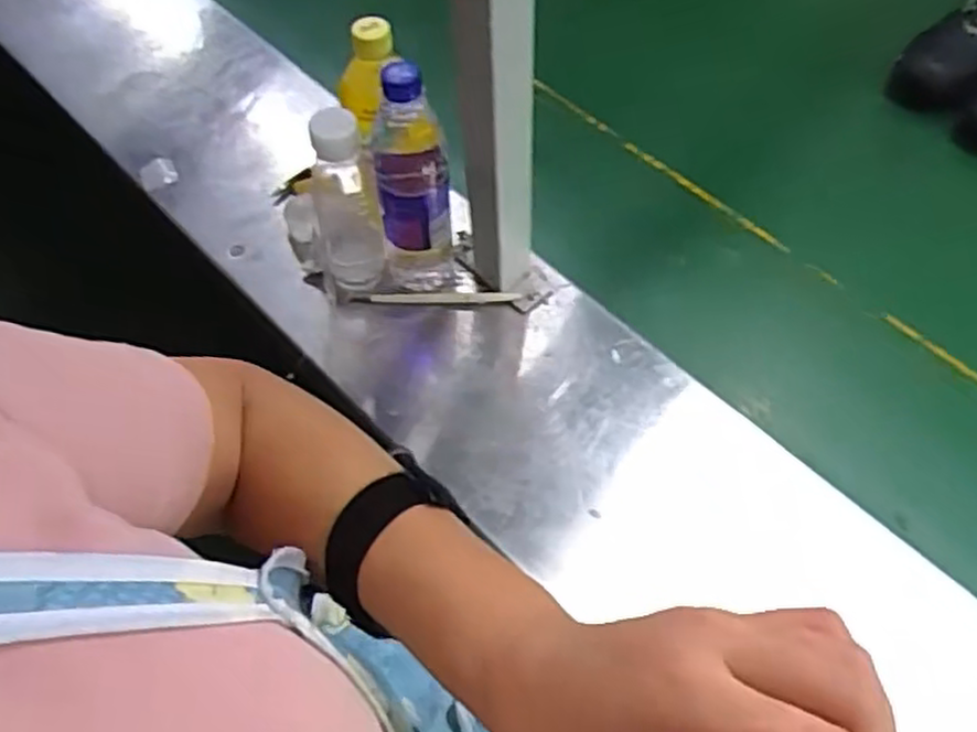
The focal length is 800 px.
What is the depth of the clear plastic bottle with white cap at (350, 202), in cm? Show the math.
Edge pixels: (329, 106), (360, 295)
Actual size ≈ 16.9 cm
Size in the image = √((360 − 329)² + (295 − 106)²) = 192 px
Depth = focal length × actual size / size in the image = 800 × 16.9 / 192 = 70.4 cm
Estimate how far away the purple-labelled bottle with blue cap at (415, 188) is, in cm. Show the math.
Edge pixels: (393, 59), (429, 291)
Actual size ≈ 20.2 cm
Size in the image = √((429 − 393)² + (291 − 59)²) = 235 px
Depth = focal length × actual size / size in the image = 800 × 20.2 / 235 = 68.8 cm
